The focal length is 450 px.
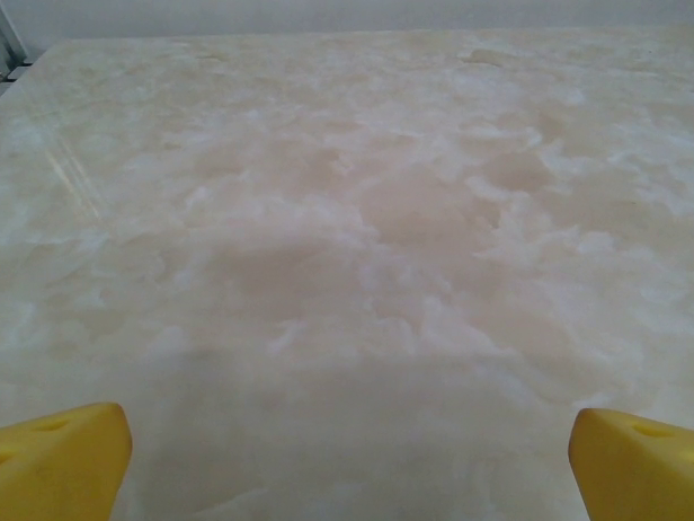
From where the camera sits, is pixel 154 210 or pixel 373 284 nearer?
pixel 373 284

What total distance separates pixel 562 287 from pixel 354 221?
102 millimetres

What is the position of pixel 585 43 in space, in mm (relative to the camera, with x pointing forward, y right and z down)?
(360, 194, -176)

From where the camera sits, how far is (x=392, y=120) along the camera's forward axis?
0.29m

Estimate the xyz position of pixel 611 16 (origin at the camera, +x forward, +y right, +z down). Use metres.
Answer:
(0.397, 0.237, -0.219)

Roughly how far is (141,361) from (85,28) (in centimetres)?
37.4

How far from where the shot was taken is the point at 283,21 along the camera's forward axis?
40.2cm

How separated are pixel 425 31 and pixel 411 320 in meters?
0.30

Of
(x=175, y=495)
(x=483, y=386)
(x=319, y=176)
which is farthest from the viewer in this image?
(x=319, y=176)

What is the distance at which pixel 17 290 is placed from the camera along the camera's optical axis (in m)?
0.20

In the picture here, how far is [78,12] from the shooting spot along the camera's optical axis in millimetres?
394

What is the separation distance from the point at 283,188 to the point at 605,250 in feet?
0.54

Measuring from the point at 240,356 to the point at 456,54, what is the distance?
297mm

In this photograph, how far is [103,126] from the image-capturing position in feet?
0.96

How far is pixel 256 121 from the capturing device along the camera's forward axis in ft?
0.96

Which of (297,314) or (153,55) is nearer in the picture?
(297,314)

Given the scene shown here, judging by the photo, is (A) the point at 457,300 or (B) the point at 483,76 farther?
(B) the point at 483,76

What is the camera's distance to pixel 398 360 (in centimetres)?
17.3

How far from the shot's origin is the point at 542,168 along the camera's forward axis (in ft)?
0.83

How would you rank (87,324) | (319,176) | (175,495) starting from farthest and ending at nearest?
(319,176), (87,324), (175,495)

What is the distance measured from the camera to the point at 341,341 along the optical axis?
0.590 ft

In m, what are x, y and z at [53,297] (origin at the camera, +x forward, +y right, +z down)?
(0.198, -0.133, 0.017)

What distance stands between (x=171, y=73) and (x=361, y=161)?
186 mm
